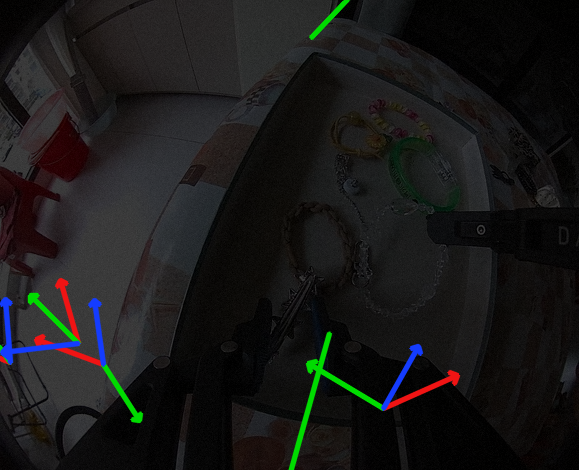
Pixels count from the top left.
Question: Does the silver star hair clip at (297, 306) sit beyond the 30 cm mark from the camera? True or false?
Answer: False.

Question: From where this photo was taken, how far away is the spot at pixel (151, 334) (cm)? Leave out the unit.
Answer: 12.8

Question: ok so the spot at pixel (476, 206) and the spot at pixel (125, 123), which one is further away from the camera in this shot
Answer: spot at pixel (125, 123)

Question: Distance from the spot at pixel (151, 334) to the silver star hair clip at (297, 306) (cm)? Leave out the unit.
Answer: 10.8

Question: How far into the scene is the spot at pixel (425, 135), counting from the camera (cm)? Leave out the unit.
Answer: 18.7

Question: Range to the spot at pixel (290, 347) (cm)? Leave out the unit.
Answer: 13.2

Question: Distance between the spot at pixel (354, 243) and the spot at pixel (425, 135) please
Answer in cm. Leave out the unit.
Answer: 15.9

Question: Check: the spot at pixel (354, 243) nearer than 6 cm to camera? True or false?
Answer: False.

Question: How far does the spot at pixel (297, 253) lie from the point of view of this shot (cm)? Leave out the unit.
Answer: 14.5

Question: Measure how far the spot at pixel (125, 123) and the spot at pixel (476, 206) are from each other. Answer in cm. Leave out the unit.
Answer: 144.4

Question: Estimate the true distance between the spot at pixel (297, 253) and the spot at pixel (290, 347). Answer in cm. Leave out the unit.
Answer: 6.1

